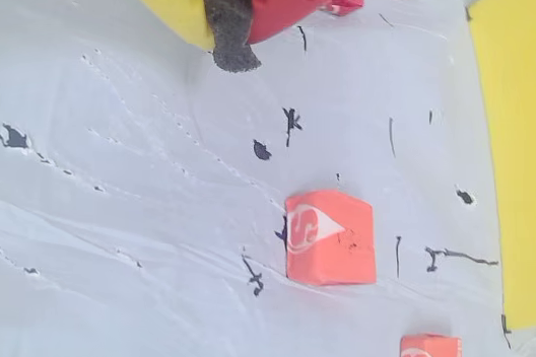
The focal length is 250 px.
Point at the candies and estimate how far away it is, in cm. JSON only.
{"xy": [329, 236], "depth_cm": 26.6}
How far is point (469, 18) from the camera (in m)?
0.529
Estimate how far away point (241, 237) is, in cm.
27.4
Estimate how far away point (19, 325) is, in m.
0.197
